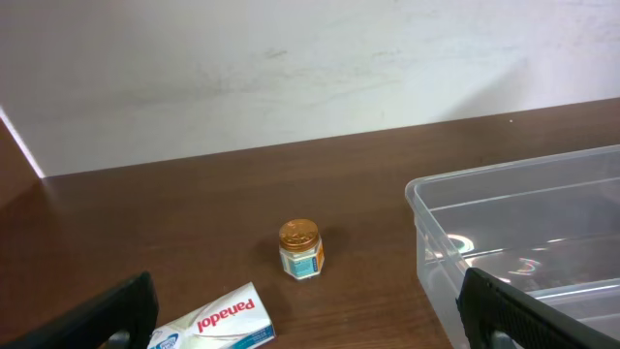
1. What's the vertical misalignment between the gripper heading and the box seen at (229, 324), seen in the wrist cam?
15.2 cm down.
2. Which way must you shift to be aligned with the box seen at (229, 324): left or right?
Left.
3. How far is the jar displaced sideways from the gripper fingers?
0.7 cm left.
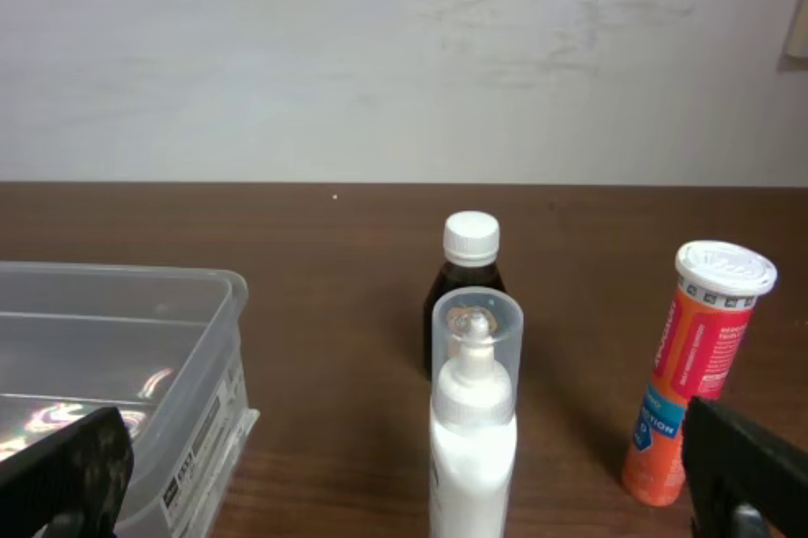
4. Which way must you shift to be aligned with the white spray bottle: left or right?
Right.
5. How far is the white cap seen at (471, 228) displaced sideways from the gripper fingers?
4.6 cm right.
